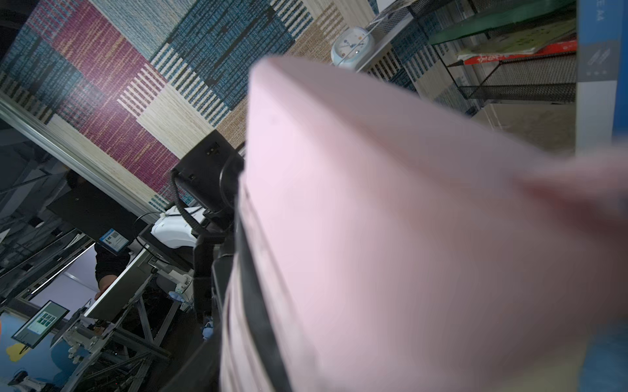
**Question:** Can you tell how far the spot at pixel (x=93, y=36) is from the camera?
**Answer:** 543 mm

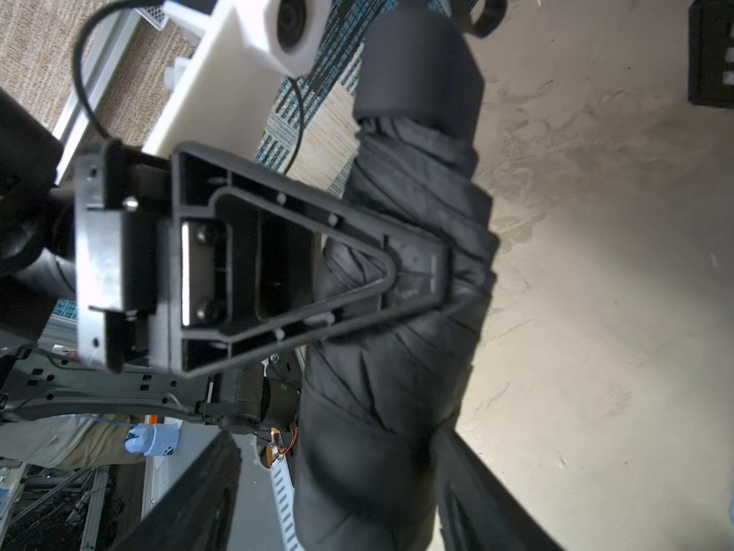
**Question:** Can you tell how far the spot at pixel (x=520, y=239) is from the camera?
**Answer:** 345 mm

